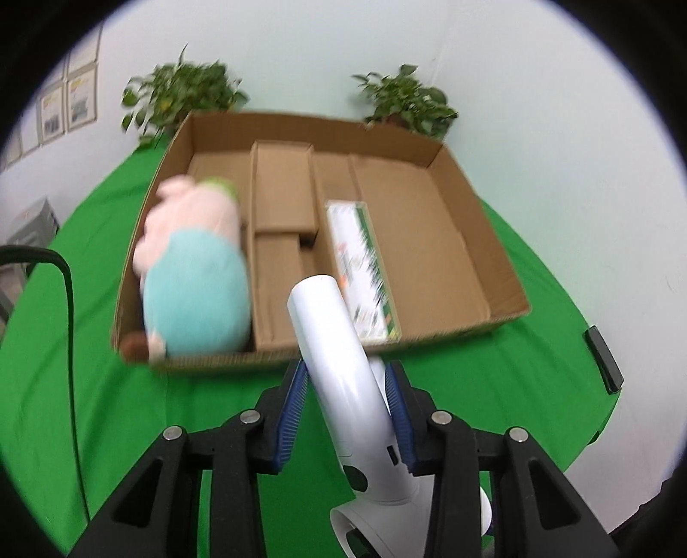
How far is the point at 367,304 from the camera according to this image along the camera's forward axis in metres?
0.252

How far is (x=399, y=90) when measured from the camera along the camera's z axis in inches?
31.66

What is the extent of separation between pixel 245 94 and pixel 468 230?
1103mm

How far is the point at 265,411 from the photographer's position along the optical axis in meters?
0.082

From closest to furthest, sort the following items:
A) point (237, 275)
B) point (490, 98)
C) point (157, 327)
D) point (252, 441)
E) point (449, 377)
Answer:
point (252, 441) < point (157, 327) < point (237, 275) < point (449, 377) < point (490, 98)

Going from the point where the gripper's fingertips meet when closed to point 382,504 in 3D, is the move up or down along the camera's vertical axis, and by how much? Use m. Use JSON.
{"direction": "down", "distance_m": 0.057}

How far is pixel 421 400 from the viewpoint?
9.0 centimetres

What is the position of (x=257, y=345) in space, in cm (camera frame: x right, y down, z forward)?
(-6.2, 3.6, 18.1)

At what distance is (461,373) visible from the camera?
27.8 cm

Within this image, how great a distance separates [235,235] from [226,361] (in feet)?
0.351

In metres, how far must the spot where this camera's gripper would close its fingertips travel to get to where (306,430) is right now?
0.115

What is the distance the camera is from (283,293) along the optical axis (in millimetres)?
235

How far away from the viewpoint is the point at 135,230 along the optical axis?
17.3cm

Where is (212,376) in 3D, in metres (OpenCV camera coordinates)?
(-0.122, 0.075, 0.216)

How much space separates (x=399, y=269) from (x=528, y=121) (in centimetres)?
70.8

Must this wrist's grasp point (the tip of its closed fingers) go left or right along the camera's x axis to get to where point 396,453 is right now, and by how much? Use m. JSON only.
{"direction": "right", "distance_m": 0.023}

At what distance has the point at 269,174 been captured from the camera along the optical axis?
0.878ft

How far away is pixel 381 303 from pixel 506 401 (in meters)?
0.204

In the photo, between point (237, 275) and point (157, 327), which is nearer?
point (157, 327)

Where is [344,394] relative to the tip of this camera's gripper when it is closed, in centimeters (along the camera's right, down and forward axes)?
(0.1, 0.7, -2.4)

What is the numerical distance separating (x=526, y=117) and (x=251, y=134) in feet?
2.534

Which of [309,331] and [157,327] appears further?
[157,327]

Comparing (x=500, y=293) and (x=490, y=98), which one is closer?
(x=500, y=293)

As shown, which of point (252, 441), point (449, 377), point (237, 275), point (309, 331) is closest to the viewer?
point (252, 441)

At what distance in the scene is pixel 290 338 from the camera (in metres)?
0.217

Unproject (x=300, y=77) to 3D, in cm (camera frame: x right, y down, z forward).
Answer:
(-18.5, -94.7, 84.2)

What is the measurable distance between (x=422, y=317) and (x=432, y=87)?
109.5 centimetres
